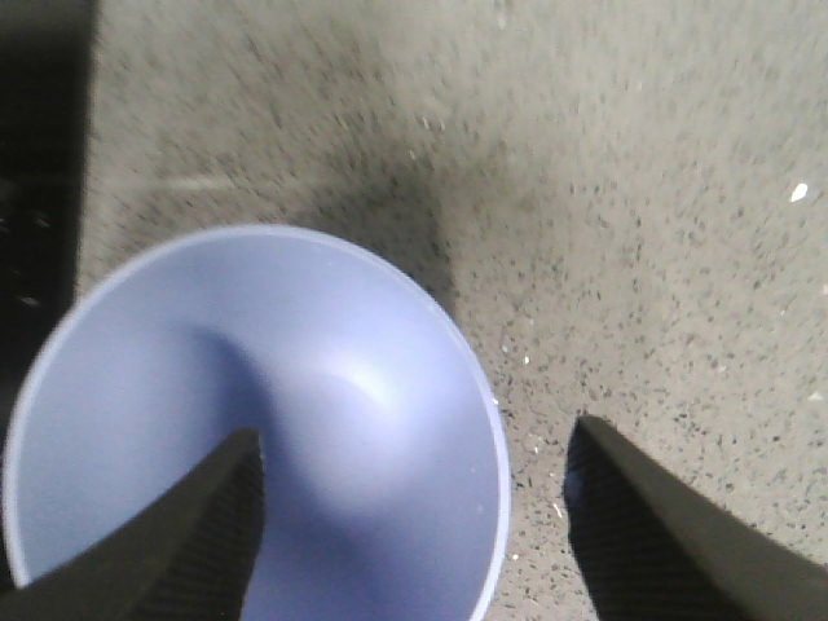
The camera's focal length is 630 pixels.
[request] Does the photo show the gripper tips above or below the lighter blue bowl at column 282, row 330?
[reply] Below
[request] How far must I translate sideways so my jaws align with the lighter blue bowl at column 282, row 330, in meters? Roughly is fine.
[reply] Left: 0.05 m
